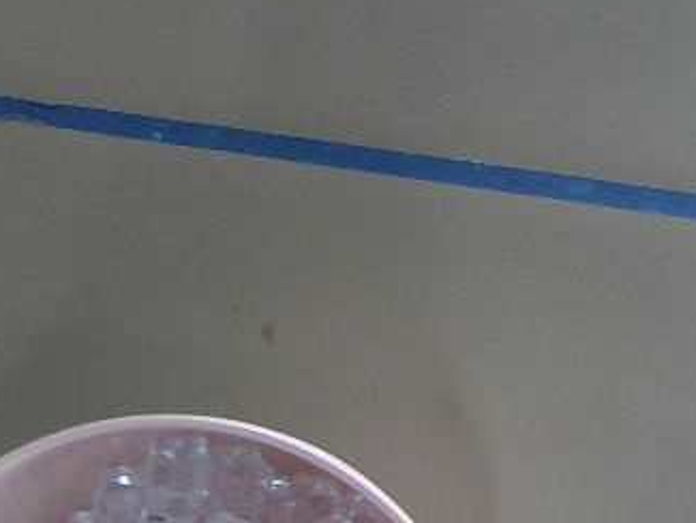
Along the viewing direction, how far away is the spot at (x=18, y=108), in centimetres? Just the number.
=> 40.9
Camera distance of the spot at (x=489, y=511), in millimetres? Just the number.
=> 389
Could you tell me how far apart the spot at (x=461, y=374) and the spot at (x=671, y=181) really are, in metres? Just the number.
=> 0.112
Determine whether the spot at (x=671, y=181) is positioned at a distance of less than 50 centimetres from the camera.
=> yes
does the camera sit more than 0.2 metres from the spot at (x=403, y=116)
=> yes
